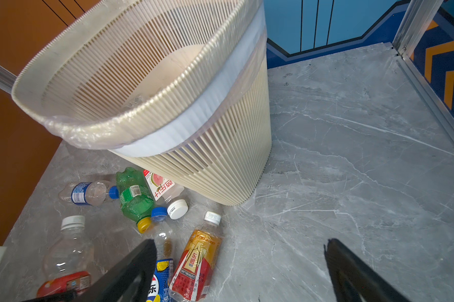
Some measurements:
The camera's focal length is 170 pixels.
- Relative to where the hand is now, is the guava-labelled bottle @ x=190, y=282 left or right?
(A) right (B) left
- (B)
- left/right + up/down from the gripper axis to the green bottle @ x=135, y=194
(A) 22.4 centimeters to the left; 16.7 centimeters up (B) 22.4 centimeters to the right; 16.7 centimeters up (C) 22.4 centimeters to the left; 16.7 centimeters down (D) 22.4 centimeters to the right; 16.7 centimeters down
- (C)
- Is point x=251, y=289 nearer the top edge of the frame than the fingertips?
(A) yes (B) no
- (B)
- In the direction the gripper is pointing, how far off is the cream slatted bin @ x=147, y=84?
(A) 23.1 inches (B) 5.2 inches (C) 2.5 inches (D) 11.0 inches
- (D)
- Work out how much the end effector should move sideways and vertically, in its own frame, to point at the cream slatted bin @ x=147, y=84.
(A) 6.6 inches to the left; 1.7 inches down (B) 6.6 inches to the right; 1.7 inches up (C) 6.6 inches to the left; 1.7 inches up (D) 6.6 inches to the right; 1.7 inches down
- (C)
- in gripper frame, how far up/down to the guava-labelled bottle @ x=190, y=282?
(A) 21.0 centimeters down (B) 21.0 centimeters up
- (A)
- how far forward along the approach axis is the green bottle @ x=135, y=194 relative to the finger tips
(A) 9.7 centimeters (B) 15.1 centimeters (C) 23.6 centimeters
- (C)
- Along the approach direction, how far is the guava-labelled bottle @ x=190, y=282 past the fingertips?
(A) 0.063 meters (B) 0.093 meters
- (B)
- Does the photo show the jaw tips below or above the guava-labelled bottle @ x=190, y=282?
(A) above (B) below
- (A)
